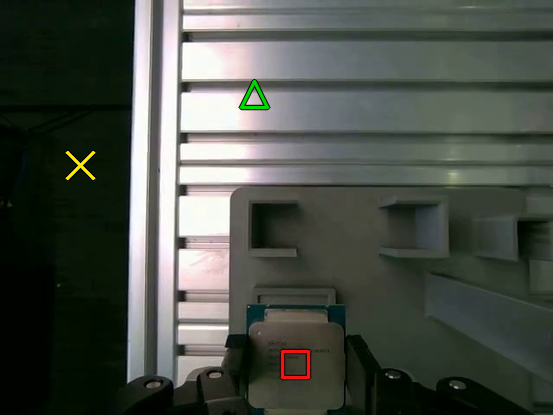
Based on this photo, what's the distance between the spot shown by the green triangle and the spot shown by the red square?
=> 19.4 centimeters
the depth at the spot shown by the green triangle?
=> 26.2 centimeters
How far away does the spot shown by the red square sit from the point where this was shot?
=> 14.9 centimeters
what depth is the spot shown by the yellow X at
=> 110.3 centimeters
